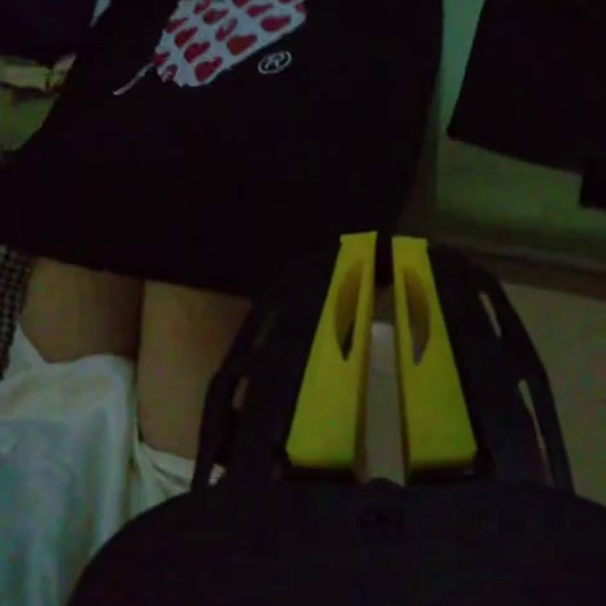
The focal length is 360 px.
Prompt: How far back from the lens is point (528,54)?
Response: About 32.1 centimetres.

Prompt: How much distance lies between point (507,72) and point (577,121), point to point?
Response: It comes to 10.8 centimetres.

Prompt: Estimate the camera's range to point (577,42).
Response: Depth: 29.3 centimetres.

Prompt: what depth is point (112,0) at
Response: 55.3 centimetres from the camera.

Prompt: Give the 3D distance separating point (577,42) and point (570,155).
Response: 17.8 centimetres or so.

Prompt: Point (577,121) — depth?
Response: 30.2 centimetres or so.

